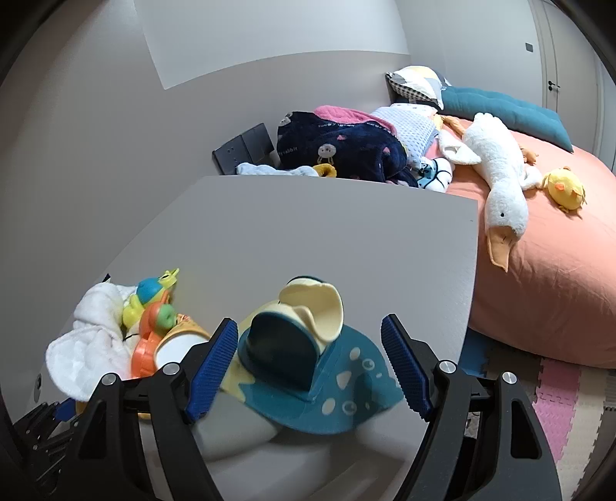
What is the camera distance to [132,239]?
0.356 m

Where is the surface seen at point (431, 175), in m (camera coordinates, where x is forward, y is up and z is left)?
(0.608, 0.249, -0.367)

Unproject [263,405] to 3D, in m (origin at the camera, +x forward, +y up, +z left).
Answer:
(0.099, -0.072, 0.022)

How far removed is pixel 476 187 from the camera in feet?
2.045

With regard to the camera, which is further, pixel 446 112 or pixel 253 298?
pixel 446 112

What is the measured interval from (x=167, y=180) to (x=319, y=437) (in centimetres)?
47.6

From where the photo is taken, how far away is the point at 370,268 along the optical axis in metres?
0.180

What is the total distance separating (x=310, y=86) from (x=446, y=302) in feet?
2.580

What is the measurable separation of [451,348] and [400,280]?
0.209 ft

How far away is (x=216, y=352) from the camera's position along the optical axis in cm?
8.9

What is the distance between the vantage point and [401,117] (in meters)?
0.753

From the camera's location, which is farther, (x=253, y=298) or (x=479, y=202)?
(x=479, y=202)

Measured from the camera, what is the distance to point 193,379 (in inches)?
2.75

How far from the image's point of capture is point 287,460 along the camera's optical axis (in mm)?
98

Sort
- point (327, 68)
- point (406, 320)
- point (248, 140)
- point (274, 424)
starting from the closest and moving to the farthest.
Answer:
point (274, 424), point (406, 320), point (248, 140), point (327, 68)

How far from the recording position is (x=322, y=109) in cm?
49.8

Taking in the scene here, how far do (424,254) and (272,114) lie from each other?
57.7 cm

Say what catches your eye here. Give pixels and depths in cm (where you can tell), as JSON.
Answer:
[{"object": "salmon-coloured cover", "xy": [546, 246]}, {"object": "teal bath toy", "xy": [308, 365], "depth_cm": 9.8}]
